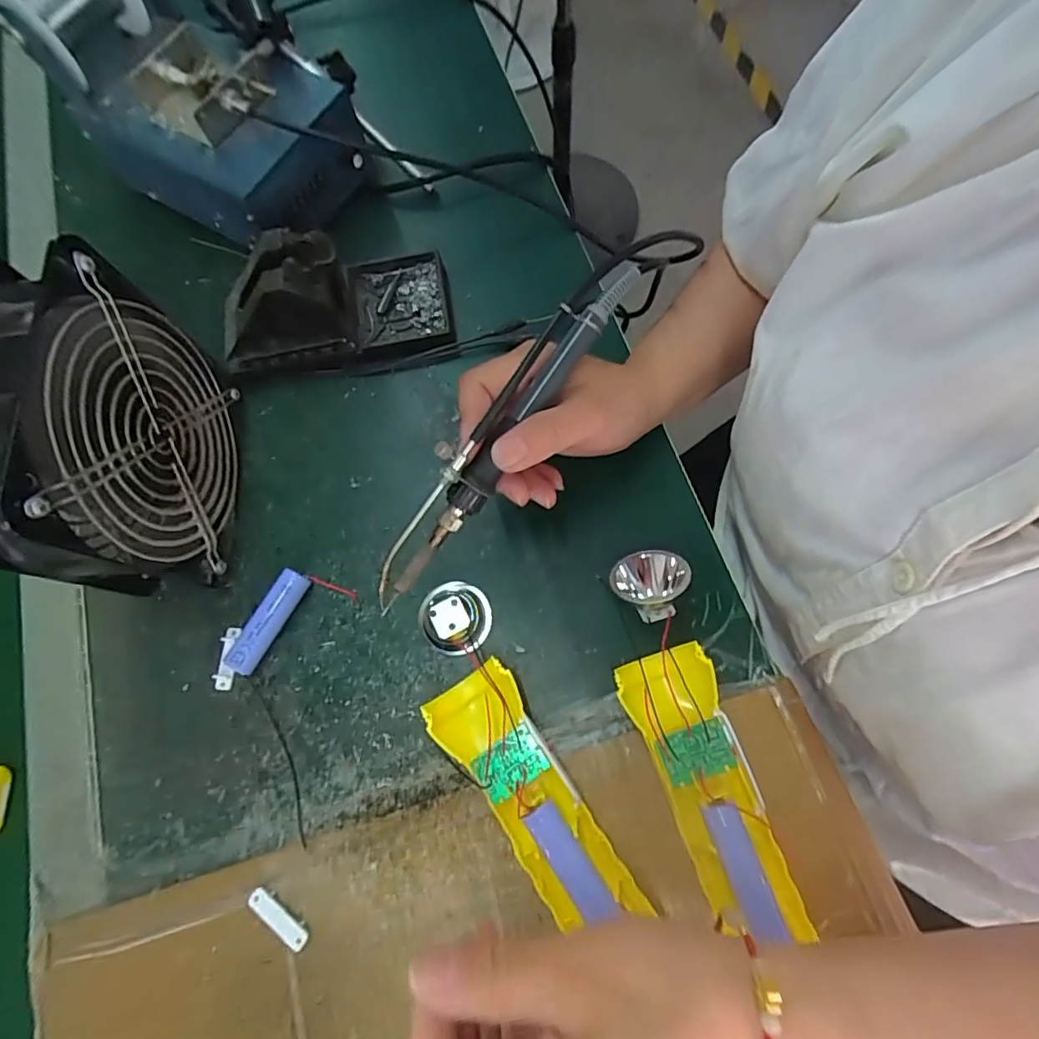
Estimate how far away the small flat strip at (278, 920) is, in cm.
27.3
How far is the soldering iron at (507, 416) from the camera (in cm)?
26.6
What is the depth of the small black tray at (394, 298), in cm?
39.2
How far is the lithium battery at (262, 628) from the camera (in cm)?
32.1
